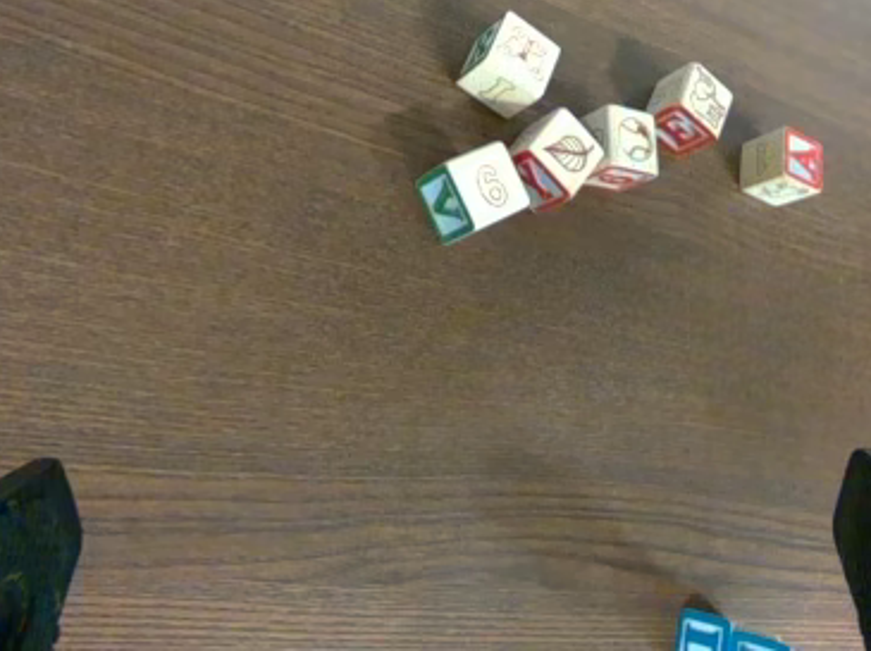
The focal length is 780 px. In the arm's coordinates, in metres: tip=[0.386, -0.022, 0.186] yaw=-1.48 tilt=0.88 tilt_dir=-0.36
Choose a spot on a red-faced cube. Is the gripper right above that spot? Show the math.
Red-faced cube: pixel (690, 98)
Going straight down, the gripper lands at: (189, 478)
Gap right in the picture ~ 0.215 m
Gap up in the picture ~ 0.182 m
Picture right, in the arm's axes = (cos(yaw), sin(yaw)) = (cos(-1.48), sin(-1.48)) = (0.091, -0.996)
Picture up, in the arm's axes = (-sin(yaw), cos(yaw)) = (0.996, 0.091)
Move = gap right * picture right + gap up * picture up = 0.215 * (0.091, -0.996) + 0.182 * (0.996, 0.091) = (0.201, -0.198) m
Goal = tip + move = (0.386, -0.022) + (0.201, -0.198) = (0.587, -0.220) m
Distance to move = sqrt(0.201**2 + (-0.198)**2) = 0.282 m
Lined up (within 0.02 m)? 0.282 >= 0.02, so no
